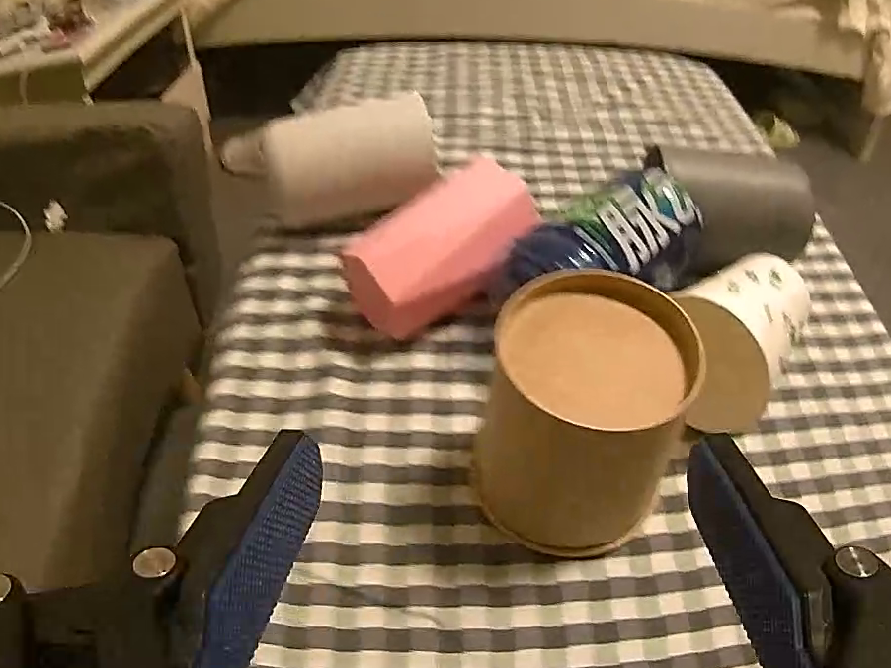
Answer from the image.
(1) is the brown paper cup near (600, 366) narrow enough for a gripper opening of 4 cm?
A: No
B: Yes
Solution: A
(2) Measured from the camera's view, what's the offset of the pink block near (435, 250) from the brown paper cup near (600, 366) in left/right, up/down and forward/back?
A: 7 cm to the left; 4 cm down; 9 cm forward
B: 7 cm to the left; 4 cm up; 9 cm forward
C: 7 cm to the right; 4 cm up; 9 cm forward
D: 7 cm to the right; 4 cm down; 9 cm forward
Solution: B
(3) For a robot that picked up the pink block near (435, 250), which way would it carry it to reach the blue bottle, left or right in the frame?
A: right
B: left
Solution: A
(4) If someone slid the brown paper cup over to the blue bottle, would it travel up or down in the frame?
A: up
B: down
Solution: A
